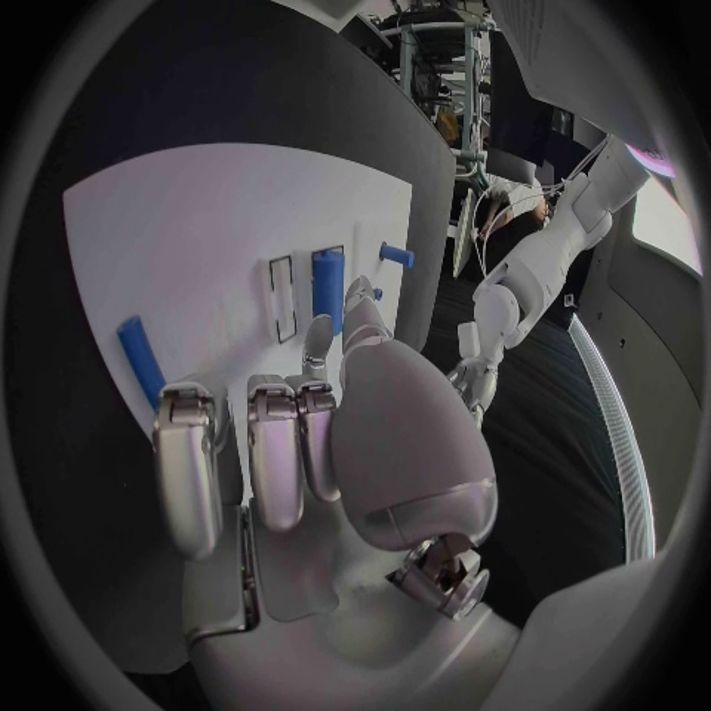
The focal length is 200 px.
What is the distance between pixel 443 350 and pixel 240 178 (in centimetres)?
143.6

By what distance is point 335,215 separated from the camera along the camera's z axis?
0.569ft

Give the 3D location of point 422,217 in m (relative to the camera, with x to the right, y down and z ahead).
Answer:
(0.154, -0.236, 0.369)

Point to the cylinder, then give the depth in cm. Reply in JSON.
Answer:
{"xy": [326, 280], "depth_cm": 15.5}

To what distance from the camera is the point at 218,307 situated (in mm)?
115

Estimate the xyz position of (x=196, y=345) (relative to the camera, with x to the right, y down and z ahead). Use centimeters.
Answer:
(-10.1, -0.5, 10.8)

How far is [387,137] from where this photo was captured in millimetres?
196

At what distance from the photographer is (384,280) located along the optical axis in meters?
0.29

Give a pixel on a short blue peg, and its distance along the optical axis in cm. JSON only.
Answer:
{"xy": [396, 254], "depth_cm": 23.5}

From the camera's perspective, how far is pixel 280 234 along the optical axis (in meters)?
0.14

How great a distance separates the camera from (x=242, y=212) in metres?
0.11

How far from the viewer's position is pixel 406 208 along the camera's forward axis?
287 mm

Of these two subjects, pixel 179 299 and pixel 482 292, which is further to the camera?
pixel 482 292

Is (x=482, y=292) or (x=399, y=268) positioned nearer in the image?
(x=482, y=292)

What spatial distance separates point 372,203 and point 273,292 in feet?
0.50

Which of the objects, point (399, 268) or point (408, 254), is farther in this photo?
point (399, 268)

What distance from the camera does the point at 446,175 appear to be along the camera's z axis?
1.409 ft

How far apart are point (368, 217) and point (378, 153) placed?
0.07 meters

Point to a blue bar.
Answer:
(144, 351)

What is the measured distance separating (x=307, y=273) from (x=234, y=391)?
0.335 ft
